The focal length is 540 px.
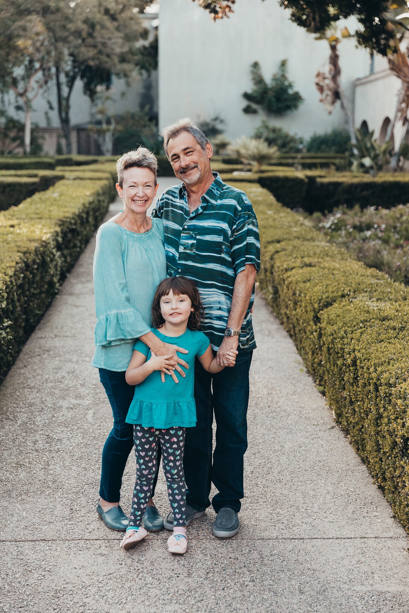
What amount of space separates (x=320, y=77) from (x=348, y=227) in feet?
34.3

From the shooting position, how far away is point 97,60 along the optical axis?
85.7ft

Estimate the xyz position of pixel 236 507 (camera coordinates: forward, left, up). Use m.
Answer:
(2.61, -0.15, -0.97)

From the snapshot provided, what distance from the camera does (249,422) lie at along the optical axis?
3666 mm

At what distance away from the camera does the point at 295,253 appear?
221 inches

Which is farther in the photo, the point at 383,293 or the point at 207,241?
the point at 383,293

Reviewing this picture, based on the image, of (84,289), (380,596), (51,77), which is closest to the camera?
(380,596)

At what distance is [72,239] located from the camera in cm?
781

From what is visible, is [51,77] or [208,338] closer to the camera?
[208,338]

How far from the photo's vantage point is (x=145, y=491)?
239 cm

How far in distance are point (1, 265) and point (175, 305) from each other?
2723 mm

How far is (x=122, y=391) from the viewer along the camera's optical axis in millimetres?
2395

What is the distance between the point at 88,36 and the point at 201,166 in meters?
27.0

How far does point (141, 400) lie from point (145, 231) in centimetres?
74

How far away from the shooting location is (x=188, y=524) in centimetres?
260

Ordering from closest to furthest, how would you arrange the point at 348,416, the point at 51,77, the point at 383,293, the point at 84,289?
the point at 348,416 → the point at 383,293 → the point at 84,289 → the point at 51,77

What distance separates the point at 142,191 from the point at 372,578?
1873 mm

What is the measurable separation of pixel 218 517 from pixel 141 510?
1.29 feet

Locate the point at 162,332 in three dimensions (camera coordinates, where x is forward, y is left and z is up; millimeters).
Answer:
(2365, 182, -112)

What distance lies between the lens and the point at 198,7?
84.8 ft

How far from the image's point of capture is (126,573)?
88.7 inches

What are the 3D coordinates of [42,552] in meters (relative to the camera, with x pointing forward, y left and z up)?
(2.38, 0.71, -1.08)

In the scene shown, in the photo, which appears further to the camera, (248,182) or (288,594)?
(248,182)
